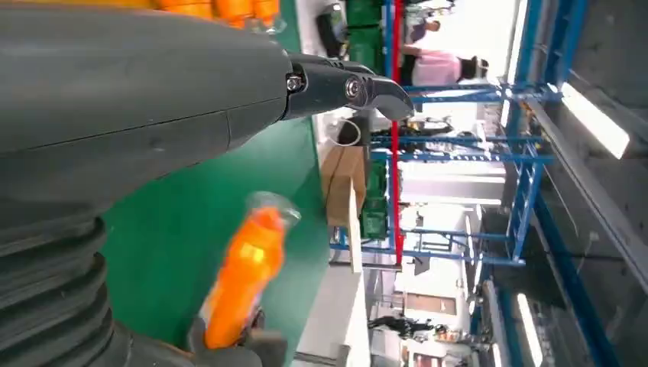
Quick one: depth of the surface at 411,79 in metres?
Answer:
2.64
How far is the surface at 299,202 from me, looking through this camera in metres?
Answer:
0.89
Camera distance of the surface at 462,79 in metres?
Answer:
2.59
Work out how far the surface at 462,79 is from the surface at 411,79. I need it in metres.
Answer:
0.40
